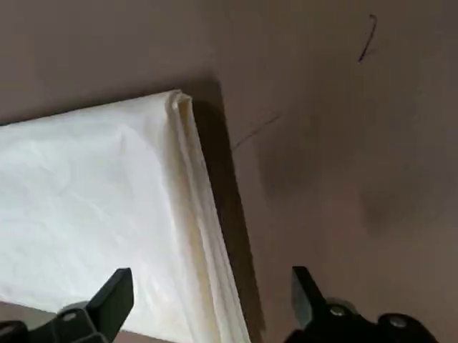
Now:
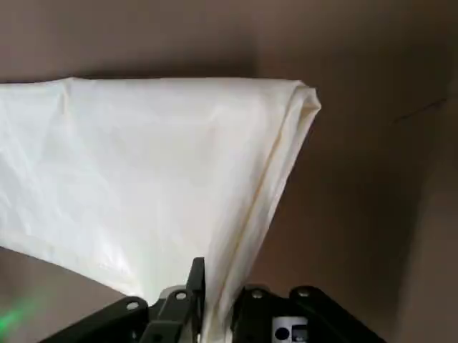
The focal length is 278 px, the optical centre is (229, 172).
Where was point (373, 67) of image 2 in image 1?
[203, 105]
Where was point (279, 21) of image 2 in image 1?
[123, 73]
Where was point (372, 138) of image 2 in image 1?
[220, 166]
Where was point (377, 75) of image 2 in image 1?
[207, 111]
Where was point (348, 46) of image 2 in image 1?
[179, 88]
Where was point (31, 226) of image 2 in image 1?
out of view
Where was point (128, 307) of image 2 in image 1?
on the gripper
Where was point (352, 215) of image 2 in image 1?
[226, 236]
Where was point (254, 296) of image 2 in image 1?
on the gripper
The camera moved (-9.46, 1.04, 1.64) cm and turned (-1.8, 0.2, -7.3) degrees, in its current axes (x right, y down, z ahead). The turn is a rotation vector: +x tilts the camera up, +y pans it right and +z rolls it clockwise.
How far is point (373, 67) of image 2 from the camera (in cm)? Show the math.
Match in image 1: (203, 105)
Lens distortion: small
With the camera's turn undone = (203, 105) rotated by (1.8, -0.2, 7.3) degrees = (211, 93)
Shift in x = 211 - 373 = -162 px
Pixels from centre = 211 - 229 = -18 px
Depth = (focal length * move right - pixels from centre * move ahead) / shift = (278 * (-9.46) - (-18) * 1.64) / (-162) = (-2629.88 - (-29.52)) / (-162) = -2600.36 / (-162) = 16.1 cm
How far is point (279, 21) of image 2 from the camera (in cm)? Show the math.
Match in image 1: (123, 73)
Lens distortion: small
With the camera's turn undone = (123, 73) rotated by (1.8, -0.2, 7.3) degrees = (135, 50)
Shift in x = 135 - 279 = -144 px
Pixels from centre = 135 - 229 = -94 px
Depth = (focal length * move right - pixels from centre * move ahead) / shift = (278 * (-9.46) - (-94) * 1.64) / (-144) = (-2629.88 - (-154.16)) / (-144) = -2475.72 / (-144) = 17.2 cm
